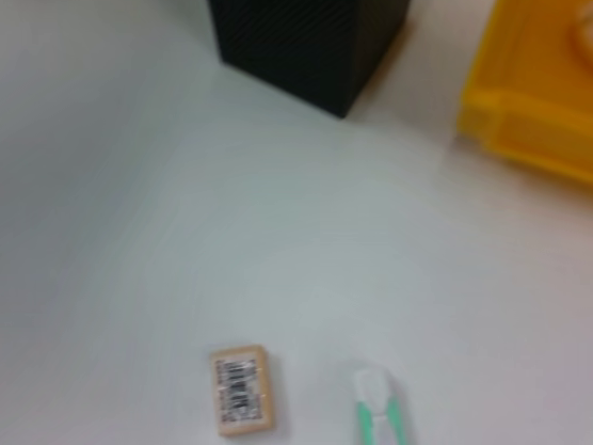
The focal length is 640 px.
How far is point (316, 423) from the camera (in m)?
0.260
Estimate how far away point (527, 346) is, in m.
0.267
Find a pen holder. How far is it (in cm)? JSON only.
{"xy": [305, 8], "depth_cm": 25.2}
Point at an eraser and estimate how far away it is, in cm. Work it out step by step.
Position in the image: (242, 391)
Opposite edges: (213, 394), (270, 387)
Span in the image = sqrt((270 - 213)^2 + (394 - 387)^2) = 57 px
Physical span ≈ 2.3 cm
Depth = focal length * physical span / span in the image = 640 * 2.3 / 57 = 25.8 cm
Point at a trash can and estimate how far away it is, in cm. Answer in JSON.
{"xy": [540, 73], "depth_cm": 31.5}
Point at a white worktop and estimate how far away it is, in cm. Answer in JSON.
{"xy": [103, 201], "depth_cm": 30.3}
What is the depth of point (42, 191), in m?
0.307
